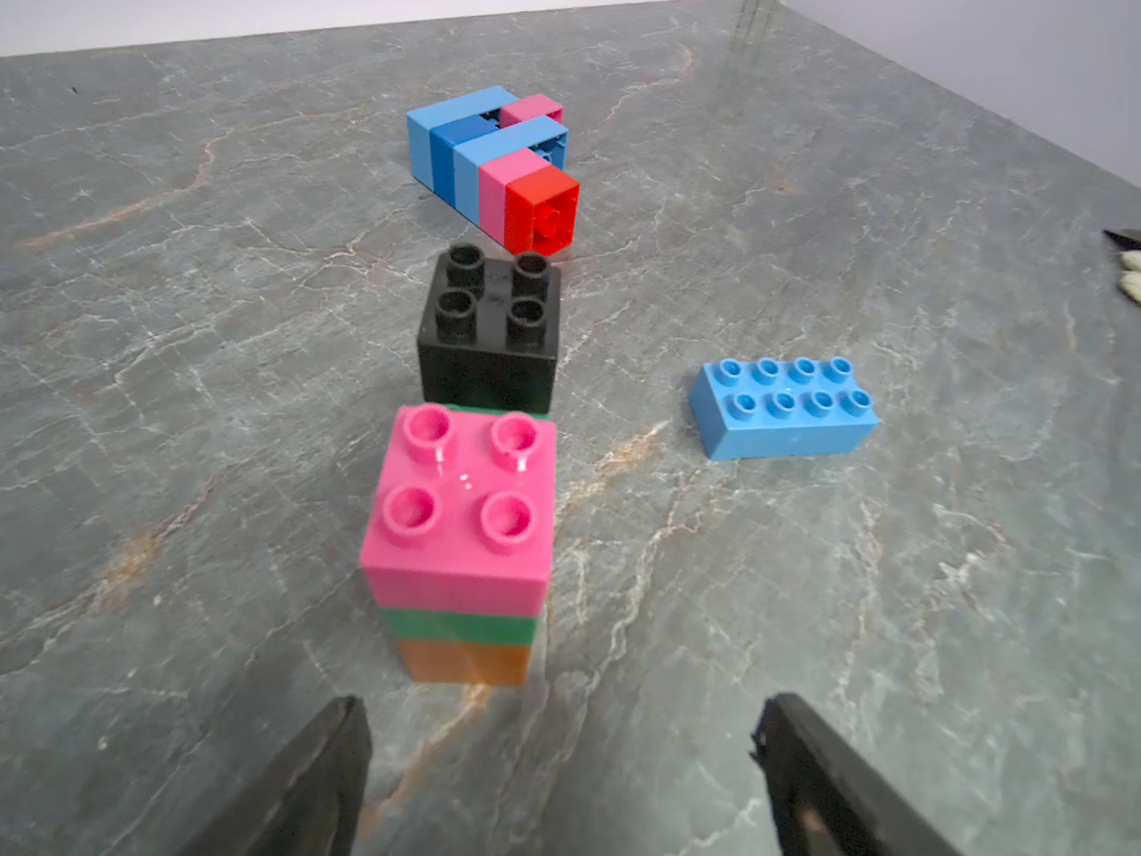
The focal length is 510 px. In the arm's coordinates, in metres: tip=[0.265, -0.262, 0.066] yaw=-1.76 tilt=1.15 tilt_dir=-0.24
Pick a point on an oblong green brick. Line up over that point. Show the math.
Oblong green brick: pixel (412, 624)
Spot straight below the gripper: (534, 770)
Gap right in the image ≈ -0.030 m
Gap up in the image ≈ 0.017 m
Image right, in the arm's axes = (cos(yaw), sin(yaw)) = (cos(-1.76), sin(-1.76)) = (-0.188, -0.982)
Image up, in the arm's axes = (-sin(yaw), cos(yaw)) = (0.982, -0.188)
Move = gap right × image right + gap up × image up = -0.030 × (-0.188, -0.982) + 0.017 × (0.982, -0.188) = (0.022, 0.026) m
Target = tip + move = (0.265, -0.262) + (0.022, 0.026) = (0.287, -0.236) m
Length of the move = √(0.022² + 0.026²) = 0.034 m
Lined up already (within 0.02 m)? 0.034 ≥ 0.02, so no
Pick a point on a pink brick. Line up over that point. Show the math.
Pink brick: pixel (462, 536)
Spot straight below the gripper: (534, 770)
Gap right in the image ≈ -0.018 m
Gap up in the image ≈ 0.022 m
Image right, in the arm's axes = (cos(yaw), sin(yaw)) = (cos(-1.76), sin(-1.76)) = (-0.188, -0.982)
Image up, in the arm's axes = (-sin(yaw), cos(yaw)) = (0.982, -0.188)
Move = gap right × image right + gap up × image up = -0.018 × (-0.188, -0.982) + 0.022 × (0.982, -0.188) = (0.025, 0.014) m
Target = tip + move = (0.265, -0.262) + (0.025, 0.014) = (0.290, -0.248) m
Length of the move = √(0.025² + 0.014²) = 0.029 m
Lined up already (within 0.02 m)? 0.029 ≥ 0.02, so no
